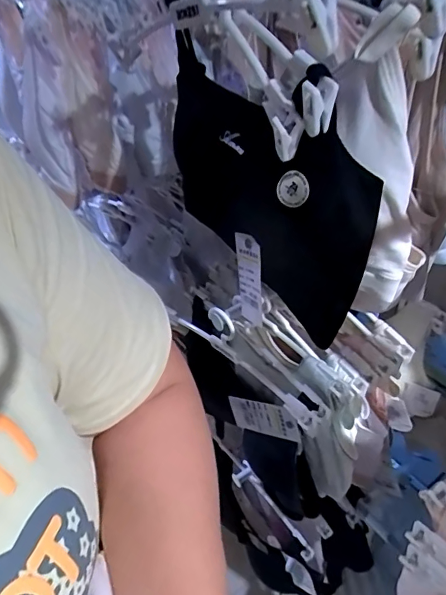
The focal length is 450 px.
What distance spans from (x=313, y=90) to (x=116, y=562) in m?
0.288

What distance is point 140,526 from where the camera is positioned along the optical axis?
0.864 feet

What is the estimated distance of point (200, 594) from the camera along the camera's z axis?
0.788ft

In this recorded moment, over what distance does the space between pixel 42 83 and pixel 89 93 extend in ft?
0.205

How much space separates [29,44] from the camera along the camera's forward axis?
20.32 inches

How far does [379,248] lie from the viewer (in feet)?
1.150

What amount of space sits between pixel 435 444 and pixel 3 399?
0.948 m

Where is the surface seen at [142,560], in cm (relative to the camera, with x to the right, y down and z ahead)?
(-4.5, 14.7, 25.0)

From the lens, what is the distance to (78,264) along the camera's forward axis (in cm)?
23.9

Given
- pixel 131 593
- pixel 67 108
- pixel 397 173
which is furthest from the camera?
pixel 67 108

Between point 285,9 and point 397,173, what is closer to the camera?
point 285,9

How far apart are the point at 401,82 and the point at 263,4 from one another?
0.100m

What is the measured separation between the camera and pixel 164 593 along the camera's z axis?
0.777 ft

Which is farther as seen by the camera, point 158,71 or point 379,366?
point 158,71

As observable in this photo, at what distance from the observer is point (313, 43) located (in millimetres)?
244

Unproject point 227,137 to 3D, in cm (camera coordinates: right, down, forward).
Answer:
(0.3, -13.4, 37.4)

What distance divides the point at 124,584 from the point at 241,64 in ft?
1.271

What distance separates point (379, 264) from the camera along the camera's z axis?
359 mm

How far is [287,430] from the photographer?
0.497 metres

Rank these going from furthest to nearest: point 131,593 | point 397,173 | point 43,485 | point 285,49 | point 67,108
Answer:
point 67,108
point 397,173
point 285,49
point 131,593
point 43,485

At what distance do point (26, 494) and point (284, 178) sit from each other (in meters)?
0.242

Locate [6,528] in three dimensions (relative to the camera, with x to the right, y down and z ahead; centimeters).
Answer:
(-7.6, 8.2, 15.8)

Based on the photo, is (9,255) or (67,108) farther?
(67,108)
